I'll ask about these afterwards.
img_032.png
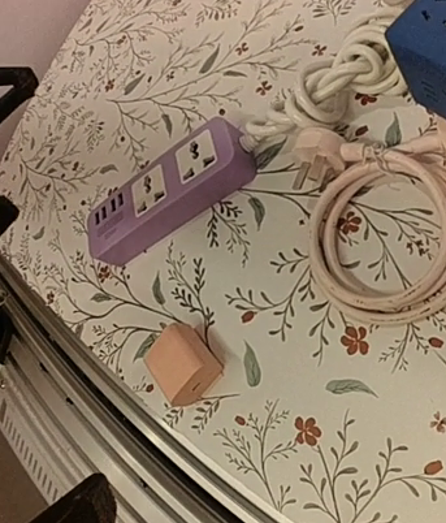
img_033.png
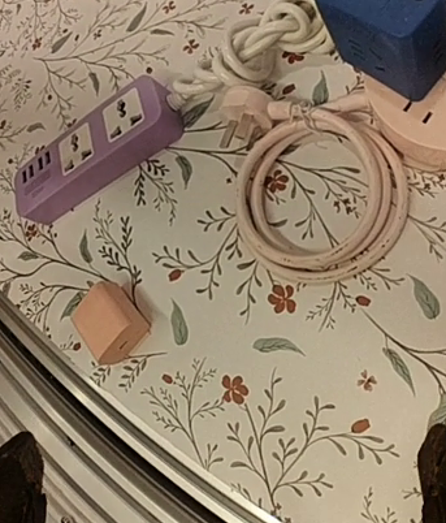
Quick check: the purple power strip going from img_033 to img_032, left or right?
Right
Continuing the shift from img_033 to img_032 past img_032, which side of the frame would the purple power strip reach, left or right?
Right
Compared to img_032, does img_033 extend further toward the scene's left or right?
Right
